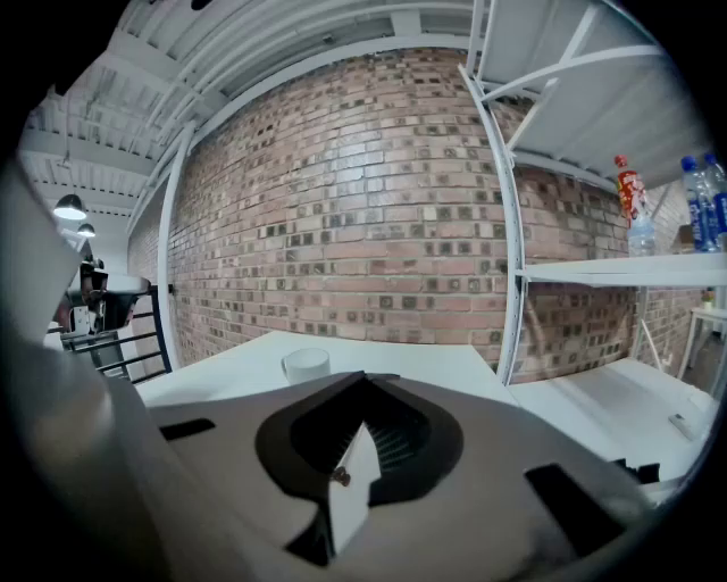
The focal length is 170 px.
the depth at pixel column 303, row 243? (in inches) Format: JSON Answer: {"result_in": 27.4}
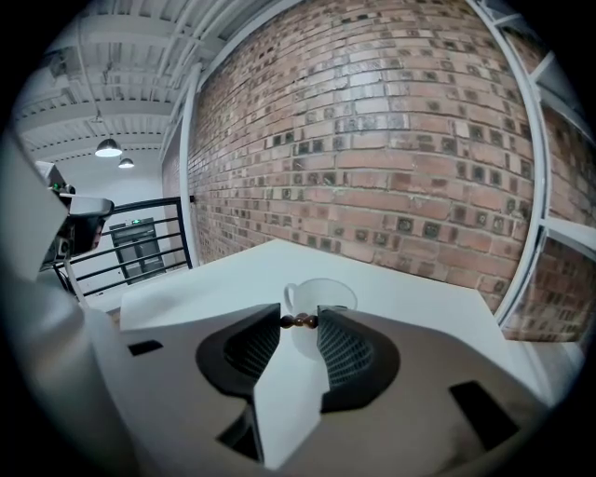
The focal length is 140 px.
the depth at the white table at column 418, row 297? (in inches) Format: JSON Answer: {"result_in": 10.7}
